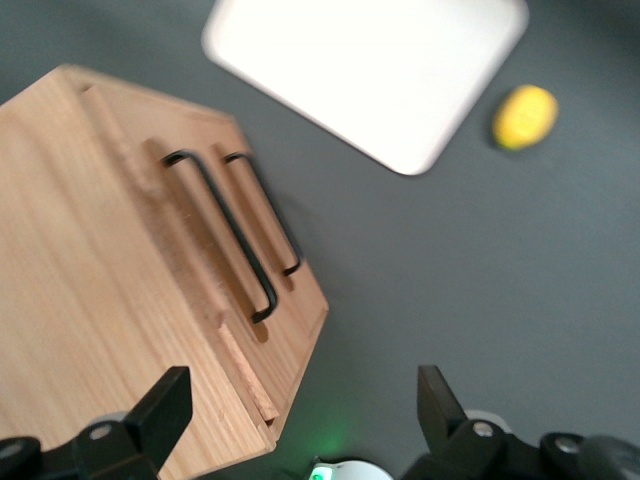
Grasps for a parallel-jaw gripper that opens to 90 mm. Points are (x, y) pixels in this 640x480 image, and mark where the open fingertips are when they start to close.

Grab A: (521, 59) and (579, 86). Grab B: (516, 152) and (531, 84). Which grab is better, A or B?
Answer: B

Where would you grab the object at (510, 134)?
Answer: [[495, 103], [543, 138]]

